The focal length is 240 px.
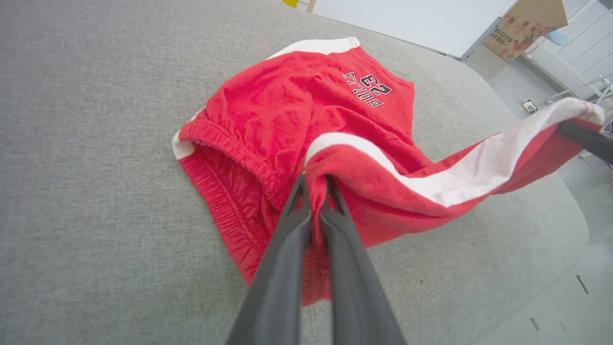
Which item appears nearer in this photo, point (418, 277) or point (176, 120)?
point (176, 120)

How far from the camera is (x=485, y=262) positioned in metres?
0.24

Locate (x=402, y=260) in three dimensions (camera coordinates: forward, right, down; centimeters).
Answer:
(20.1, 8.4, 8.5)

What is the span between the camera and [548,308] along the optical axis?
0.26m

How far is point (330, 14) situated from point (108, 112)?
1077 millimetres

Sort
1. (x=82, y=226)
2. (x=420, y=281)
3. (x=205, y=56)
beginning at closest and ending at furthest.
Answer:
(x=82, y=226) → (x=420, y=281) → (x=205, y=56)

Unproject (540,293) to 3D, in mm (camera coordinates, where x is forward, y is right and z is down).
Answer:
(262, 282, 157)

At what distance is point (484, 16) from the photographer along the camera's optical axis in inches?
48.22

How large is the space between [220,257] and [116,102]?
13.5cm

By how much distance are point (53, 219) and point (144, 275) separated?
0.06m

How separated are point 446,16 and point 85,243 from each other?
1559mm

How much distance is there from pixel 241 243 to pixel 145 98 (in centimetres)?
13.3

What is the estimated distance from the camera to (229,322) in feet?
0.45

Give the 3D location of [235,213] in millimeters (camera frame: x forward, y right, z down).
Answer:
(160, -48, 35)

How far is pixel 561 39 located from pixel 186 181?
11.152ft

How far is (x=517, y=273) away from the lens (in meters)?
0.26

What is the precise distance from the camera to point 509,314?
0.23 metres

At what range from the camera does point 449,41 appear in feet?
4.34

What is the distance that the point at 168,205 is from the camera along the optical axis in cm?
14.9

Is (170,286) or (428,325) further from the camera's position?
(428,325)

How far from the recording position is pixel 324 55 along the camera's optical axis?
276 millimetres

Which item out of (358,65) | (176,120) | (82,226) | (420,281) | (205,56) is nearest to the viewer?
(82,226)

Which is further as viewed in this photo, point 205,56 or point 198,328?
point 205,56
